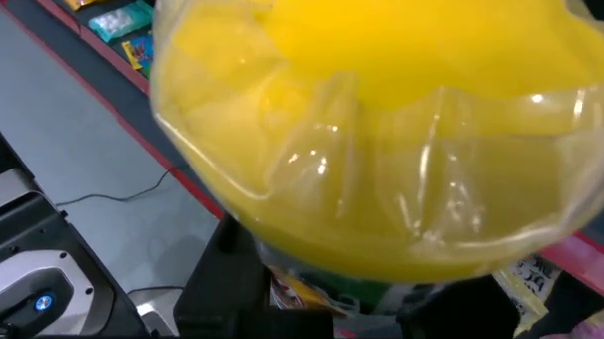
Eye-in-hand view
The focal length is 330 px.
Input: Distance of the spot at pixel column 103, row 173 from the lens? Roughly is fine.
Output: 1.3 metres.
Input: How far back from the lens is the spot at pixel column 104, row 44? Roughly is fine.
Output: 1.0 metres.
Input: How far away from the viewer does the spot at pixel column 157, row 278 sit? Roughly is fine.
Output: 1.1 metres.
Input: Compute the norm of the vector from the spot at pixel column 85, row 85 to the spot at pixel column 27, row 18. Roughly is fine.
Output: 0.6 metres.
Input: From this vantage point, how far off is the spot at pixel column 134, row 93? Roughly is fine.
Output: 1.4 metres.
Input: What's the camera depth reading for the spot at pixel column 85, row 85? Roughly is fine.
Output: 1.5 metres.
